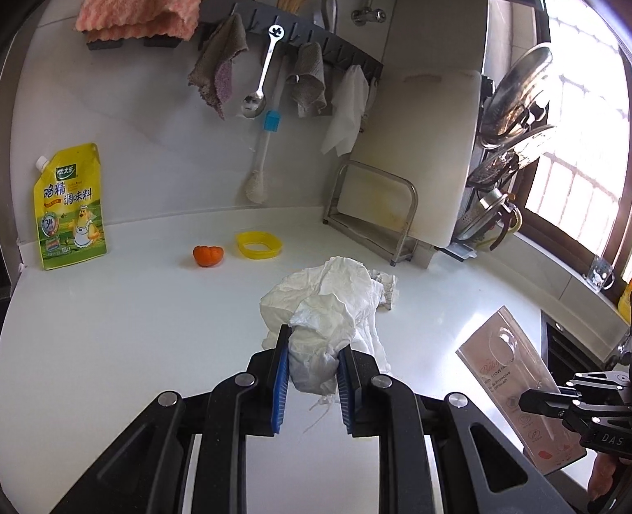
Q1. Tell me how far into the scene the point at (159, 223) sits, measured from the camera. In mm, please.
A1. 369

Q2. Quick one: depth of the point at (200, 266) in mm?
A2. 343

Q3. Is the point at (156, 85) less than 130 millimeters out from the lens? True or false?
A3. false

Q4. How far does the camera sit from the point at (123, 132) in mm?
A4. 263

